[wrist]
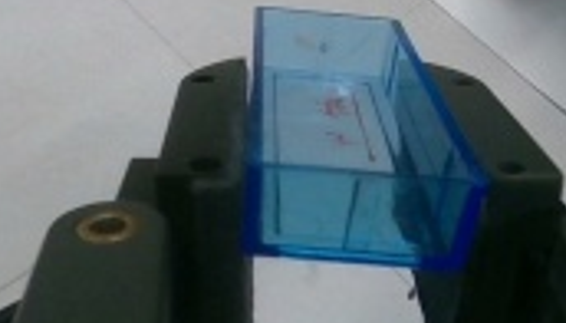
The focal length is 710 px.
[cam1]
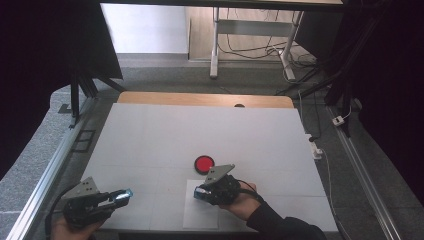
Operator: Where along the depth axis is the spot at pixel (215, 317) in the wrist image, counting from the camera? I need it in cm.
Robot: 8.8
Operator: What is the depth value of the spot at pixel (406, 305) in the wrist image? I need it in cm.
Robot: 20.0
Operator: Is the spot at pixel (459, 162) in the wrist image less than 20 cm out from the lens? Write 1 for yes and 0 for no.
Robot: 1
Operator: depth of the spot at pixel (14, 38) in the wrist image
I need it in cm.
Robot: 22.1
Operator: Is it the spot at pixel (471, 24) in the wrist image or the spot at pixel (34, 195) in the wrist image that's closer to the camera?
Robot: spot at pixel (34, 195) in the wrist image
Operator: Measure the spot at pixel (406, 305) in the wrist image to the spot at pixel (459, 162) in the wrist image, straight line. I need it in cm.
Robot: 11.7
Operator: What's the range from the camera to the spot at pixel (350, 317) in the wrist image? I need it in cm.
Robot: 19.4
